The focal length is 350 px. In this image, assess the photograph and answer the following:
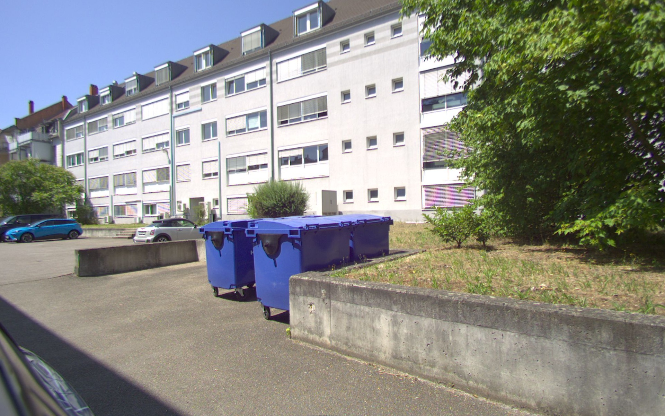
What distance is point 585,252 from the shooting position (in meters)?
4.91

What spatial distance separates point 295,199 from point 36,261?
11.0 m

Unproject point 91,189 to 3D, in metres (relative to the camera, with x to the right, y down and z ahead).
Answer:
(-26.43, -1.86, 38.77)

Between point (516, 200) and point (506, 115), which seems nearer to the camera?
point (506, 115)

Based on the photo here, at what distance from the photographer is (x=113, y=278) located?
8.10 m

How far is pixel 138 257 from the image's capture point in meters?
9.29

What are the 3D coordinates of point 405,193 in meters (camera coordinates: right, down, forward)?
(4.61, -0.79, 20.52)

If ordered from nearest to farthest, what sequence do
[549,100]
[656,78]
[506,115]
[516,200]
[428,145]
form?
[656,78]
[549,100]
[506,115]
[516,200]
[428,145]

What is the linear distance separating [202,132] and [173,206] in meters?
7.00

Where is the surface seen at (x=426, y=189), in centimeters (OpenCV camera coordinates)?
(545, -94, 1907)

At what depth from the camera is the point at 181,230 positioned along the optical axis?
1582 cm

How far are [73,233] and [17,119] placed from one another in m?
37.1

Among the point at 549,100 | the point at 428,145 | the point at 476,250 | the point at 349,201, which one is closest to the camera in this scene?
the point at 549,100

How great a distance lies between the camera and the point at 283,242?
4255 mm

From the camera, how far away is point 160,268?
940cm

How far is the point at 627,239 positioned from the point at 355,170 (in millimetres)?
17005

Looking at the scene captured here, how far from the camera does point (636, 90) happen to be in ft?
13.6

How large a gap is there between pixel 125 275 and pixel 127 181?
3045 centimetres

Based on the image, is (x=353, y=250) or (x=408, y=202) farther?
(x=408, y=202)

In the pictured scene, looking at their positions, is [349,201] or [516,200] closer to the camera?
[516,200]

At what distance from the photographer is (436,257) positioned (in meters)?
4.86

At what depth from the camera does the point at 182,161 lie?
98.5 ft

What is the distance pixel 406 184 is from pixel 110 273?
14963mm
